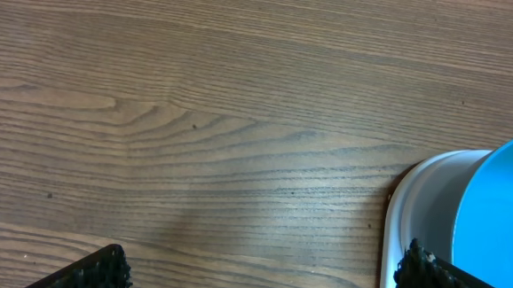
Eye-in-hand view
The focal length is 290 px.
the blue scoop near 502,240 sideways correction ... 17.3 centimetres right.
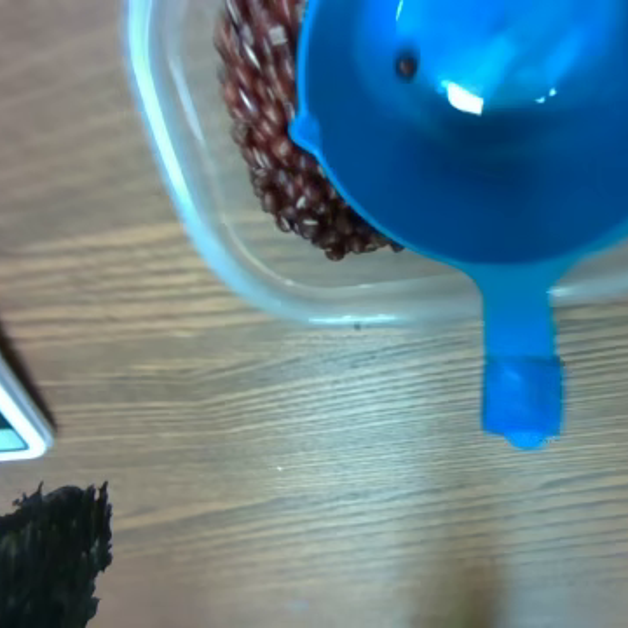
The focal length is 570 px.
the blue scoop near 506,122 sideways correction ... 3.6 centimetres right.
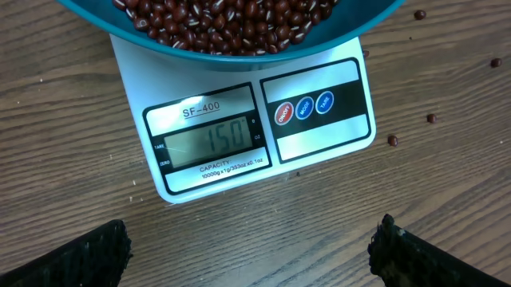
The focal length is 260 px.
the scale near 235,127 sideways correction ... 1.3 centimetres left.
